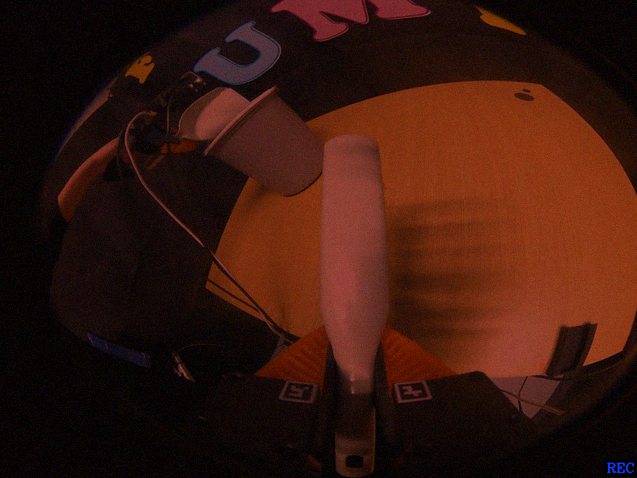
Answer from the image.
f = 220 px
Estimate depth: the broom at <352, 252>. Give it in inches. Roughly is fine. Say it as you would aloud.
Four inches.

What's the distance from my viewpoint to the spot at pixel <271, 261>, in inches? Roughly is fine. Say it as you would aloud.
Eighteen inches.

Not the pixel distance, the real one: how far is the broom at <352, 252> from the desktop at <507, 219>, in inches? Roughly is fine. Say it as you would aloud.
Ten inches.

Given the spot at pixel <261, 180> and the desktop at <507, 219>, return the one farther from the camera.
The spot at pixel <261, 180>.

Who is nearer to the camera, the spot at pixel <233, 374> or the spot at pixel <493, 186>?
The spot at pixel <233, 374>.

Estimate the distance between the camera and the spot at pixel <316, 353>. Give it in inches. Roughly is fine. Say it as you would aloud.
Four inches.

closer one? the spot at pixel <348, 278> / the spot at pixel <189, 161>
The spot at pixel <348, 278>.

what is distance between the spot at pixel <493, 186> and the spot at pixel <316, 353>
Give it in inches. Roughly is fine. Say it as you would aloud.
Thirteen inches.

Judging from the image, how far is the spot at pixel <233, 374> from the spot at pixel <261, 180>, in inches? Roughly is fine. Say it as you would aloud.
Eighteen inches.

